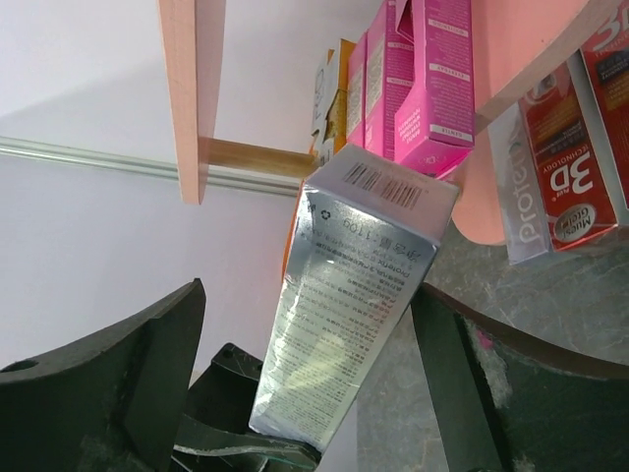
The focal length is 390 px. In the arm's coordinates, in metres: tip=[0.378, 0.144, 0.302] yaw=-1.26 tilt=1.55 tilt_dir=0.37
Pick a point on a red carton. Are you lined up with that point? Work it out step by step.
Red carton: at (577, 206)
Going straight down, the gripper lands at: (307, 290)
Offset right in the image ≈ -0.024 m (measured in the arm's xy plane; from this camera angle, the point appears right of the landing spot)
Offset up in the image ≈ 0.116 m
Image right, in the arm's axes = (cos(yaw), sin(yaw)) = (cos(-1.26), sin(-1.26)) = (0.306, -0.952)
Image up, in the arm's axes = (-sin(yaw), cos(yaw)) = (0.952, 0.306)
Move = offset right · image right + offset up · image up = -0.024 · (0.306, -0.952) + 0.116 · (0.952, 0.306) = (0.103, 0.058) m
Target = tip + move = (0.378, 0.144) + (0.103, 0.058) = (0.481, 0.202) m
Distance to move = √(0.103² + 0.058²) = 0.118 m
Lined up (within 0.02 m)? 0.118 ≥ 0.02, so no
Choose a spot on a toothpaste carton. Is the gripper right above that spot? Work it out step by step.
Toothpaste carton: at (389, 51)
Going straight down, the gripper lands at: (307, 290)
Offset right in the image ≈ 0.011 m
Offset up in the image ≈ 0.192 m
Image right, in the arm's axes = (cos(yaw), sin(yaw)) = (cos(-1.26), sin(-1.26)) = (0.306, -0.952)
Image up, in the arm's axes = (-sin(yaw), cos(yaw)) = (0.952, 0.306)
Move = offset right · image right + offset up · image up = 0.011 · (0.306, -0.952) + 0.192 · (0.952, 0.306) = (0.186, 0.048) m
Target = tip + move = (0.378, 0.144) + (0.186, 0.048) = (0.564, 0.192) m
Distance to move = √(0.186² + 0.048²) = 0.192 m
Lined up (within 0.02 m)? 0.192 ≥ 0.02, so no
